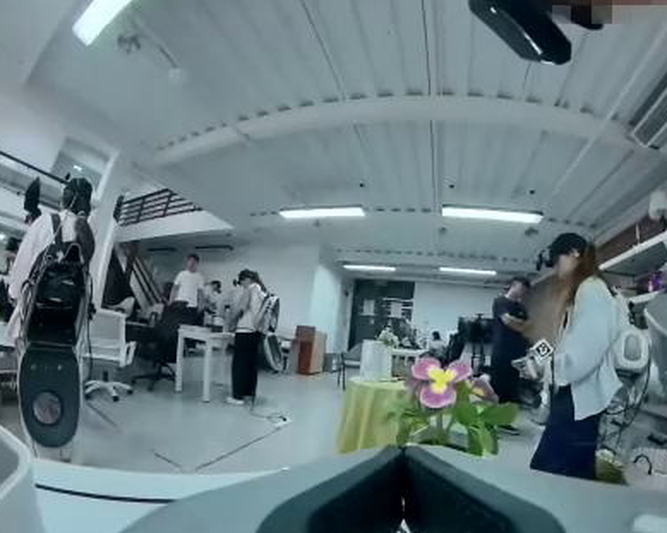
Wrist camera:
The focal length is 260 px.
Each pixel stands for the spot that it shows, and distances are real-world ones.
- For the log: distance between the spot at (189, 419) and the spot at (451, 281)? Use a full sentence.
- The 3D distance between the spot at (189, 419) and the spot at (451, 281) comes to 14.3 feet.
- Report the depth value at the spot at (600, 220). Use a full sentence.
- Looking through the camera, the spot at (600, 220) is about 8.4 feet away.
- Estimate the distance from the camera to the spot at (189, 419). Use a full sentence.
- Seen from the camera, the spot at (189, 419) lies at a depth of 7.1 feet.
